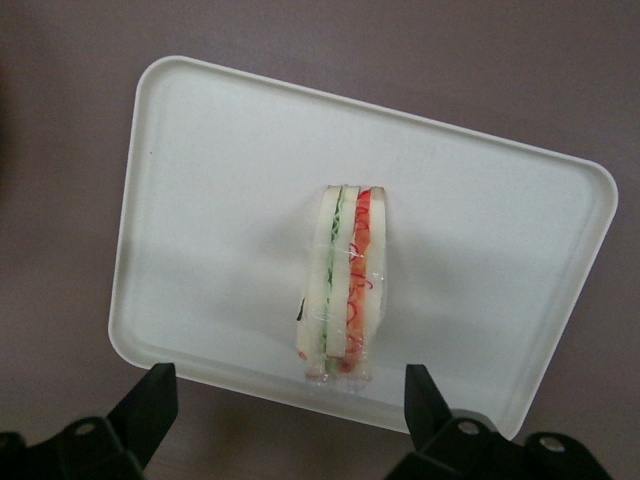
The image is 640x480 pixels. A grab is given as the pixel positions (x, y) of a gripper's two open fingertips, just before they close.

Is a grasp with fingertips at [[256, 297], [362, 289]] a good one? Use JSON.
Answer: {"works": false, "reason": "finger_hits_object"}

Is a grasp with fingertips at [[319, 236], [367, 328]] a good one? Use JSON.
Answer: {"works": false, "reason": "finger_hits_object"}

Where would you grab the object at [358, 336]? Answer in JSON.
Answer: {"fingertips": [[291, 274], [397, 292]]}

